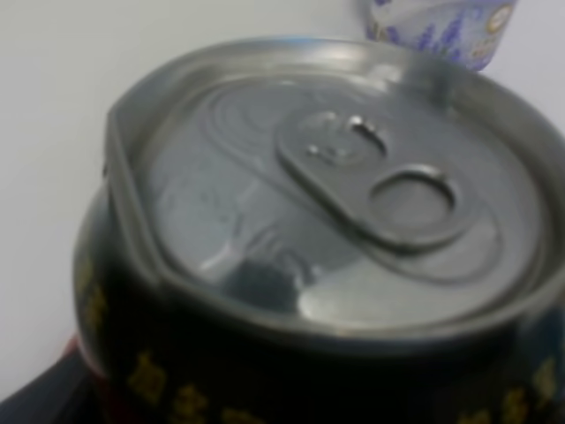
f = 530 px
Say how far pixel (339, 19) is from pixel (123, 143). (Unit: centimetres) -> 13.4 cm.
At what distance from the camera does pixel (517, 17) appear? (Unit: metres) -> 0.302 m.
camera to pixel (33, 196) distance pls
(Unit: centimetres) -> 18.9 cm.
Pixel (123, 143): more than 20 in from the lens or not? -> Nope.
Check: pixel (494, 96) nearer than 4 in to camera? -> Nope.
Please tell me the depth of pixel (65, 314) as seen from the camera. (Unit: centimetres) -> 16.3 cm.
